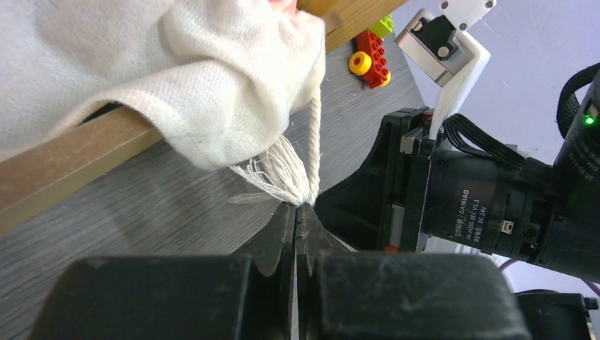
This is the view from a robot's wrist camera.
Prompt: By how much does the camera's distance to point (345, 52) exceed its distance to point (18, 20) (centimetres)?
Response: The offset in depth of point (345, 52) relative to point (18, 20) is 32.2 cm.

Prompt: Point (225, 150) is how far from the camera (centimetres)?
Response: The distance between the camera and point (225, 150) comes out to 12.0 cm.

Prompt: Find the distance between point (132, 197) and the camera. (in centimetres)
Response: Point (132, 197) appears at a camera distance of 17.2 cm.

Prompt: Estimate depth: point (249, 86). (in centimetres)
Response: Point (249, 86) sits 11.2 cm from the camera.

